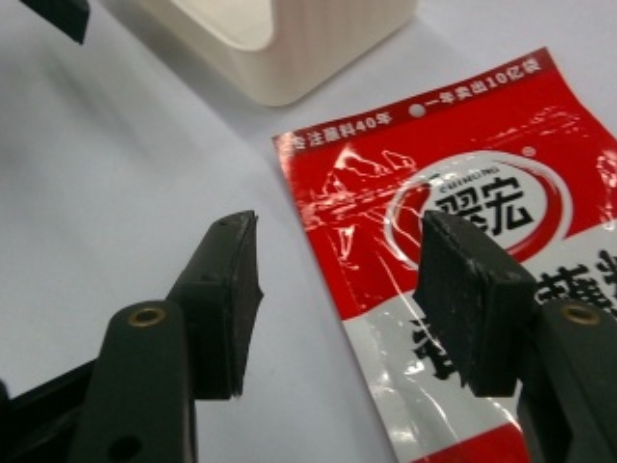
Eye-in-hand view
Input: Please tell me the depth of the point at <0, 72> as seen from the camera.
Output: 314 millimeters
Input: Find the distance between the point at <612, 83> and the camera.
Output: 227 millimeters
Input: So how far away from us is the point at <299, 35> in this picture?
Output: 207 millimeters
